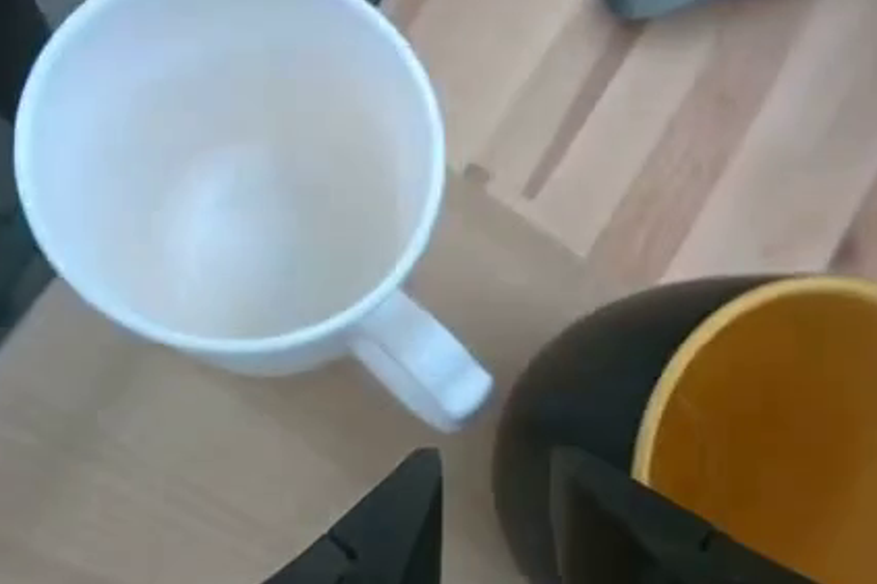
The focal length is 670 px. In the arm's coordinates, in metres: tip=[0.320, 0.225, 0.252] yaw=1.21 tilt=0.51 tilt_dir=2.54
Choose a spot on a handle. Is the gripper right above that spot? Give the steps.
Handle: pixel (409, 351)
Where the gripper would land: (389, 450)
Offset right in the picture ≈ -0.010 m (as if seen from straight overhead; perspective puts the point's pixel right of the landing spot)
Offset up in the picture ≈ 0.025 m
Picture right, in the arm's axes = (cos(yaw), sin(yaw)) = (cos(1.21), sin(1.21)) = (0.353, 0.936)
Picture up, in the arm's axes = (-sin(yaw), cos(yaw)) = (-0.936, 0.353)
Move = offset right * picture right + offset up * picture up = -0.010 * (0.353, 0.936) + 0.025 * (-0.936, 0.353) = (-0.027, -0.001) m
Target = tip + move = (0.320, 0.225) + (-0.027, -0.001) = (0.293, 0.224) m
Length of the move = sqrt((-0.027)^2 + (-0.001)^2) = 0.027 m
Lined up (within 0.02 m)? 0.027 >= 0.02, so no
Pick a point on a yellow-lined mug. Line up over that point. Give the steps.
Yellow-lined mug: pixel (859, 446)
Where the gripper would land: (389, 450)
Offset right in the picture ≈ 0.107 m
Offset up in the picture ≈ 0.003 m
Picture right, in the arm's axes = (cos(yaw), sin(yaw)) = (cos(1.21), sin(1.21)) = (0.353, 0.936)
Picture up, in the arm's axes = (-sin(yaw), cos(yaw)) = (-0.936, 0.353)
Move = offset right * picture right + offset up * picture up = 0.107 * (0.353, 0.936) + 0.003 * (-0.936, 0.353) = (0.035, 0.101) m
Target = tip + move = (0.320, 0.225) + (0.035, 0.101) = (0.355, 0.326) m
Length of the move = sqrt(0.035^2 + 0.101^2) = 0.107 m
Lined up to begin with (within 0.02 m)? 0.107 >= 0.02, so no
